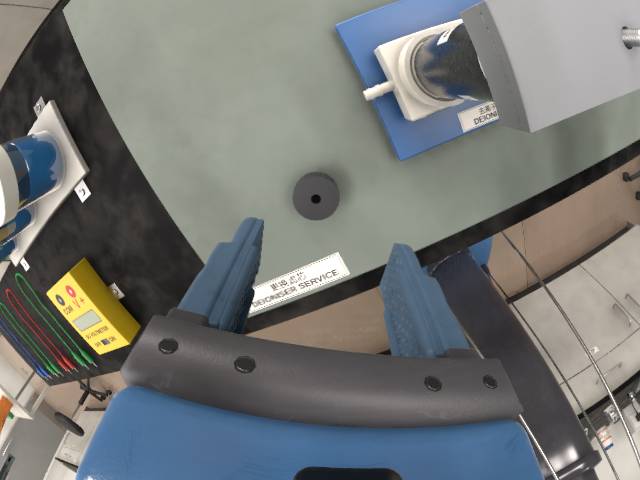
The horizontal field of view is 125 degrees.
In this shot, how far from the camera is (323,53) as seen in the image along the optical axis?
21.2cm

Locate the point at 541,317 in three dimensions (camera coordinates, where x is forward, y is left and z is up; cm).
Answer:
(112.1, -108.6, -38.0)

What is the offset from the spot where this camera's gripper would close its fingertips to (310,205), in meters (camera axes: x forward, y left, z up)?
(0.098, 0.011, 0.037)

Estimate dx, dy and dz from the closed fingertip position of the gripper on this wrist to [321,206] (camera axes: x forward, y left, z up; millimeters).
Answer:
(98, 2, 36)

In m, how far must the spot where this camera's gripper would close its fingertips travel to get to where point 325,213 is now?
0.106

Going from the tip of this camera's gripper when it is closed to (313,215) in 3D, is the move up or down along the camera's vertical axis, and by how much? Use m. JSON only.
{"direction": "up", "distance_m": 0.029}

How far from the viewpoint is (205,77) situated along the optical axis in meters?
0.220

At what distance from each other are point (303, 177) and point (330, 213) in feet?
0.128

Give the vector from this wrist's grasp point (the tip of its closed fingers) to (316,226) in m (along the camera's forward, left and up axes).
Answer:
(0.133, 0.006, 0.021)

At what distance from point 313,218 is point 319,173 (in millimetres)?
40

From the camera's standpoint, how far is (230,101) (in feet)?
0.759

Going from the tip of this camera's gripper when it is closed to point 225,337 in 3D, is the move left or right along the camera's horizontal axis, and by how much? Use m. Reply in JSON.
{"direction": "left", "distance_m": 0.024}

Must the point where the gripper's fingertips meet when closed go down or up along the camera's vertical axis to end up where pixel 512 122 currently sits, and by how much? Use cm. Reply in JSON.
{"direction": "up", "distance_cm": 5.0}

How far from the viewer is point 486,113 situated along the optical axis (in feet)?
0.709

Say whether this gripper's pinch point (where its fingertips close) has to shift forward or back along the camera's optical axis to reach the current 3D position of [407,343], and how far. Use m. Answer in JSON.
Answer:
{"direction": "back", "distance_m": 0.047}

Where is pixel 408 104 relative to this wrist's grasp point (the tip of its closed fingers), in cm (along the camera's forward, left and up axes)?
(4.5, -6.4, 11.0)

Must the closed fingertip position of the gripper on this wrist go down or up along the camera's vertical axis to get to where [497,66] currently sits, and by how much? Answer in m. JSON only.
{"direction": "up", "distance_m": 0.066}

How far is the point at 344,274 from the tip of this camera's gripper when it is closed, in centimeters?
16.3

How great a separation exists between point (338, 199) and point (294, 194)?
3.8 cm

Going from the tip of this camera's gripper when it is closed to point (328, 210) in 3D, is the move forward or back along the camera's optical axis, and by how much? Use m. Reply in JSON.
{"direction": "forward", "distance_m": 0.100}
